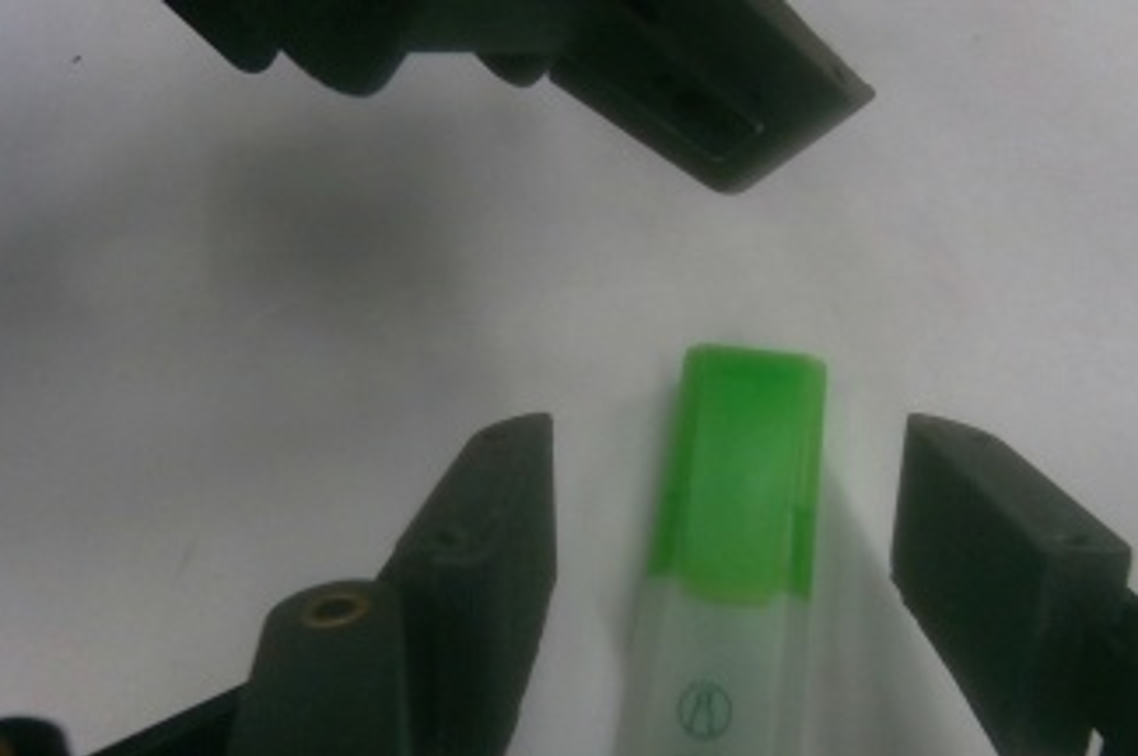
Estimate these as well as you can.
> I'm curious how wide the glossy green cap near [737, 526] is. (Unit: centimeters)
Best guess: 2.4 centimeters.
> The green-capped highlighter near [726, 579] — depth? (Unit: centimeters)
It's 11.9 centimeters away.
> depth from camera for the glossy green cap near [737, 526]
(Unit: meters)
Estimated at 0.121 meters.
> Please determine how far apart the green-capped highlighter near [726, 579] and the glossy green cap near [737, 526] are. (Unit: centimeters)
It comes to 0.9 centimeters.
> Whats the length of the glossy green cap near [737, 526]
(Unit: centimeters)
4.3 centimeters end to end.
